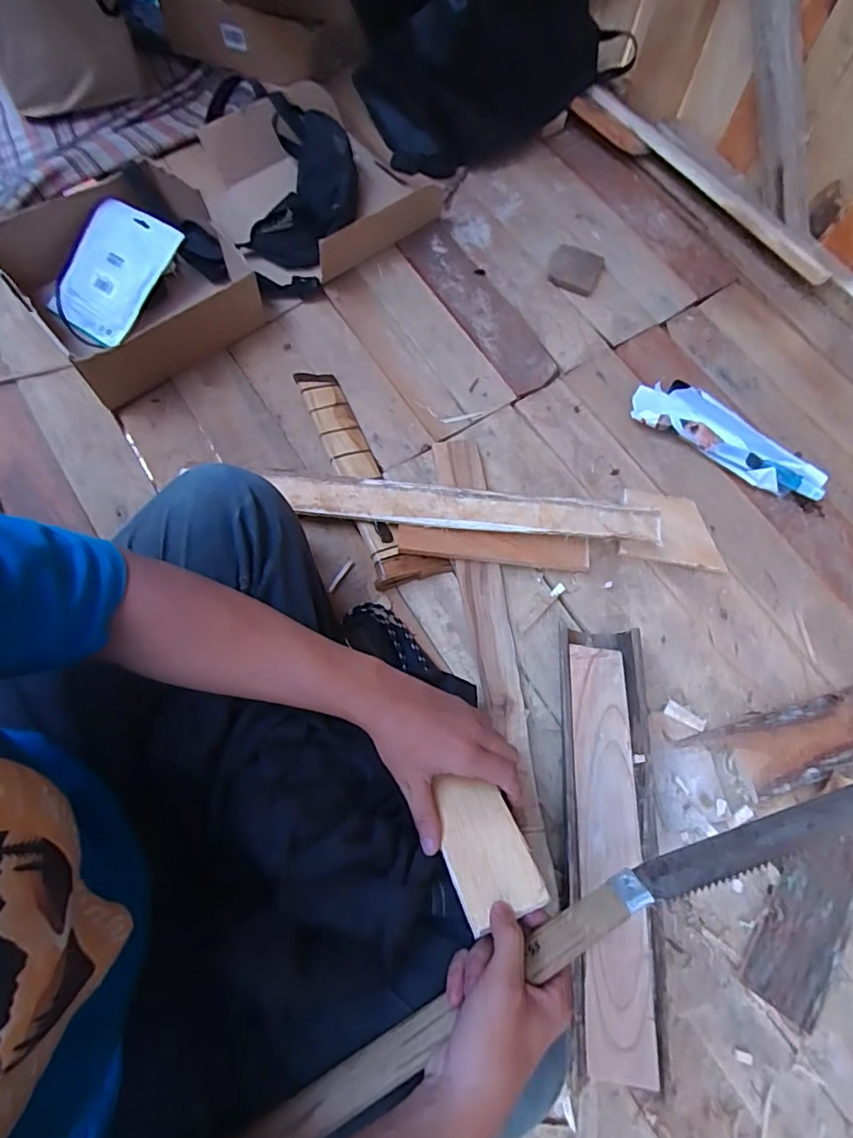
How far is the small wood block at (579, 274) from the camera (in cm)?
85.9
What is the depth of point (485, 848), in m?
0.413
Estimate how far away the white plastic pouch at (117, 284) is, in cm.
77.2
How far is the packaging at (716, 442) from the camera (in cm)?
74.1
